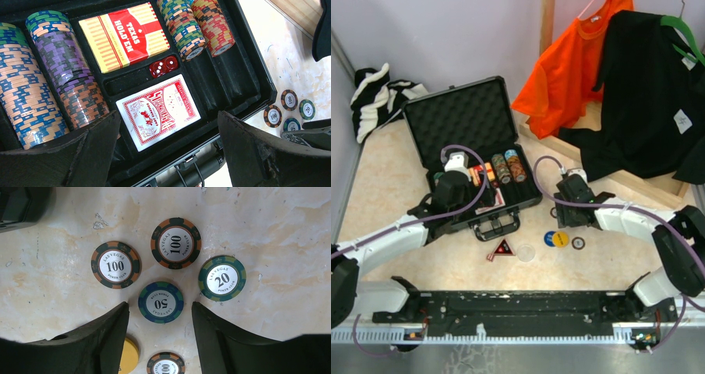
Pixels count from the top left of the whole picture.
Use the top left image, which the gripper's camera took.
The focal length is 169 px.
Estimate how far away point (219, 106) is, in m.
0.244
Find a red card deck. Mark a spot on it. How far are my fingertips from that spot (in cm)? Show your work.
Where the fingertips would meet: at (168, 115), depth ≈ 14.9 cm
Red card deck: at (158, 111), depth ≈ 20.8 cm
Ahead = object depth - fingertip depth = 20.8 - 14.9 = 5.9 cm
Right of the fingertips ≈ -1.2 cm
Down from the fingertips ≈ 0.2 cm
Distance = √(ahead² + right² + down²) = √(5.9² + (-1.2)² + 0.2²) = 6.0 cm
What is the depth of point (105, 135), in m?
0.116
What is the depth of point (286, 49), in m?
0.325
